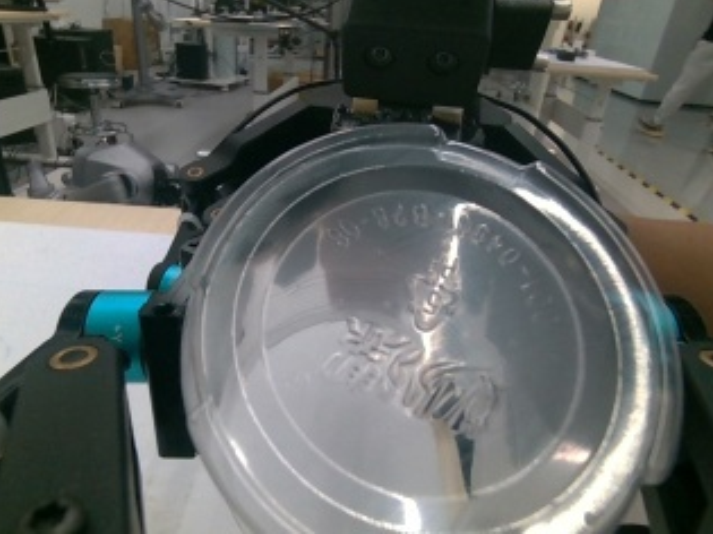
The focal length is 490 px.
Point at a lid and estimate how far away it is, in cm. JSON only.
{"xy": [431, 369], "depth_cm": 7.3}
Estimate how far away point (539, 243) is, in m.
0.076
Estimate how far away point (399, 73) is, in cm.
15.2
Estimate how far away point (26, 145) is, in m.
2.490
